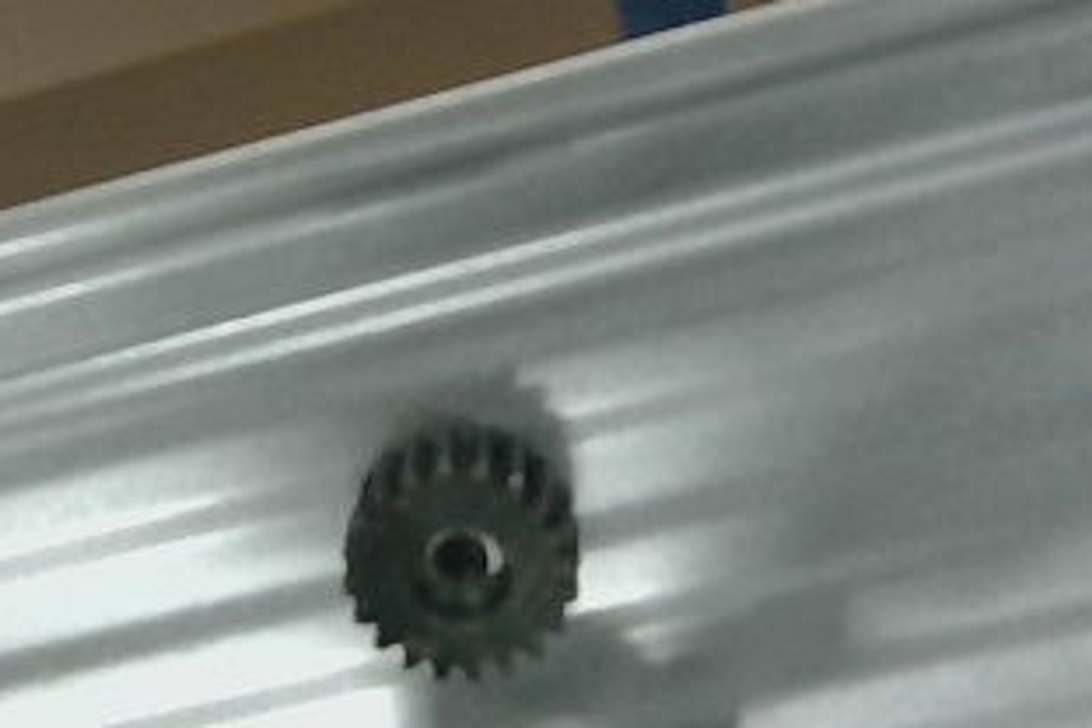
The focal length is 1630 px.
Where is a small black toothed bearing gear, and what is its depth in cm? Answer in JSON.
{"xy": [463, 530], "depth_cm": 14.4}
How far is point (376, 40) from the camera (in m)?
0.15
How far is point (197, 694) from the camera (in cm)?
16.2
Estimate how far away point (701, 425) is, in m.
0.15
